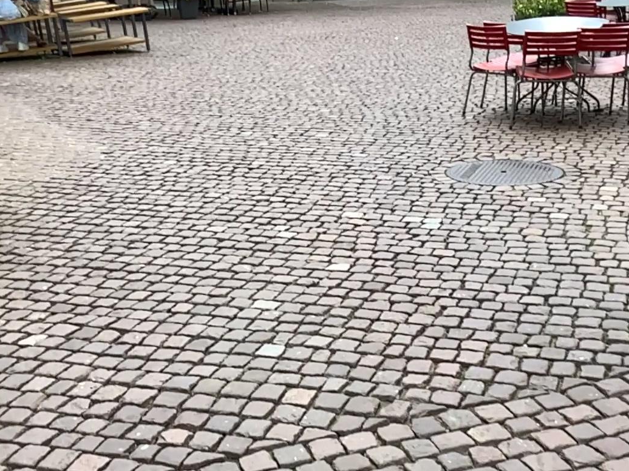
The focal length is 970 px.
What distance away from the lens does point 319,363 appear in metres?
3.39

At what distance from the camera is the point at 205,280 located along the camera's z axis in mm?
4292

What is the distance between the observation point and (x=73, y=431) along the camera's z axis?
301 cm

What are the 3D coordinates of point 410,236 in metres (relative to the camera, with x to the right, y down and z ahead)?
(0.48, 0.00, 4.83)

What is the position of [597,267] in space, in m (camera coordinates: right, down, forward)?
(1.25, 0.14, 4.25)

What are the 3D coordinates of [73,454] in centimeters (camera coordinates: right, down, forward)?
(-72, 66, 288)

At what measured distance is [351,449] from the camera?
2.80 metres

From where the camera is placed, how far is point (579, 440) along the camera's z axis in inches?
109

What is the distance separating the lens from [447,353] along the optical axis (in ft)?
11.2

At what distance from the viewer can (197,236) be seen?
4.98 metres

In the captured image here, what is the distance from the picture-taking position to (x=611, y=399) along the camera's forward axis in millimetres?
3018

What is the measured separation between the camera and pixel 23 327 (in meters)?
3.89
